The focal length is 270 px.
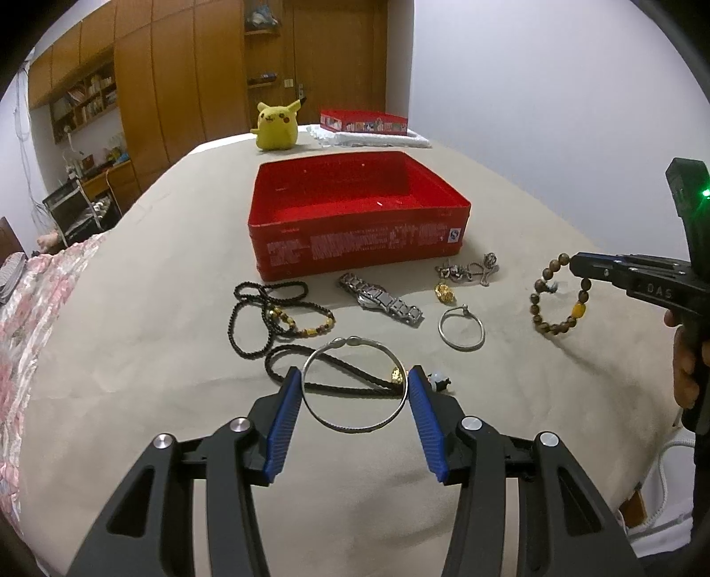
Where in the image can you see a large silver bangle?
(331, 426)

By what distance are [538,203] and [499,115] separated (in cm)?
97.9

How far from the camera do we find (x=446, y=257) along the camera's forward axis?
31.7cm

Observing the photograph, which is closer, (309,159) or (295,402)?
(295,402)

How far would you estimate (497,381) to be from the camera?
0.643ft

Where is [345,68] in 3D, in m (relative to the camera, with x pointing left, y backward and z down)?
(0.091, -1.918, -2.276)

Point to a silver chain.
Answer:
(471, 272)

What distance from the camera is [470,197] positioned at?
0.46 meters

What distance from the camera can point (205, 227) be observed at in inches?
14.54

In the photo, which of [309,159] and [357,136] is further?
[357,136]

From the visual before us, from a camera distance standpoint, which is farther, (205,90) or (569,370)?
(205,90)

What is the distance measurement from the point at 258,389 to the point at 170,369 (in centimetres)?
9.3

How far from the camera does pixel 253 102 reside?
1.70 m

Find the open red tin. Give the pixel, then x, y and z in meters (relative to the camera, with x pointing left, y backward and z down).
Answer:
(360, 242), at (-0.005, -0.276, -0.062)

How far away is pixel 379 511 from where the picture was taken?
0.13m

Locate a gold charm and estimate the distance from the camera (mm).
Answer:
[445,294], 259 mm

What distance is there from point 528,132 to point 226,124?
2027 mm

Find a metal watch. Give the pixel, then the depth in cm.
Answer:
(380, 299), 25.3 cm

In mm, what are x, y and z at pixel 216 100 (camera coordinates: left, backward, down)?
(1046, -1433, -1523)

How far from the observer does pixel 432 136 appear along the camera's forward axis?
1.71 meters

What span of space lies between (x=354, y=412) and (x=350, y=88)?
9.548 ft

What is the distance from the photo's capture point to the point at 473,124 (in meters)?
1.25

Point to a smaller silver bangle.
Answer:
[460, 346]
